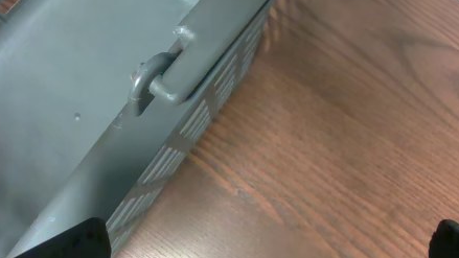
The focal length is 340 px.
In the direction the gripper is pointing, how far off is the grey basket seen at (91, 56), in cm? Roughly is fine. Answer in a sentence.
The grey basket seen at (91, 56) is 30 cm ahead.
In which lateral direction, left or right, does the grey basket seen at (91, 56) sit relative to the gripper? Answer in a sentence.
That's left.
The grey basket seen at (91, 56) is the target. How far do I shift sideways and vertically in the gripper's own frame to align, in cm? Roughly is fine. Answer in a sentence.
To center the grey basket seen at (91, 56) on the tool axis, the gripper moves 20 cm to the left and 3 cm down.
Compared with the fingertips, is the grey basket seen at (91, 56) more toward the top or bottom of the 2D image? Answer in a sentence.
The grey basket seen at (91, 56) is closer to the top edge than the fingertips.
